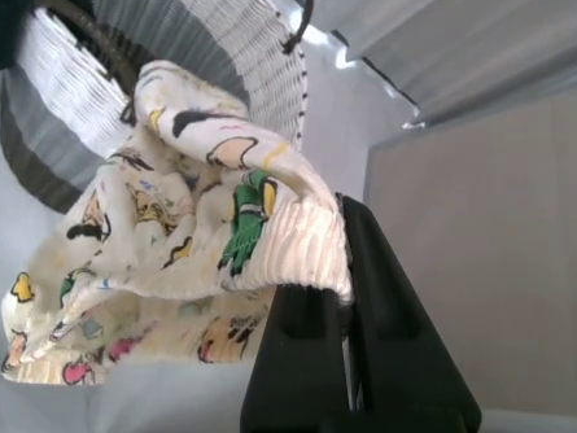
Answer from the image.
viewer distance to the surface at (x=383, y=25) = 1327mm
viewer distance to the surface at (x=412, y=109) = 1624mm
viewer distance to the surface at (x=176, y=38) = 762mm
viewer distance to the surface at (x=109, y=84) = 443mm
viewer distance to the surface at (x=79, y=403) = 765mm
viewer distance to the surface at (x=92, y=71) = 438mm
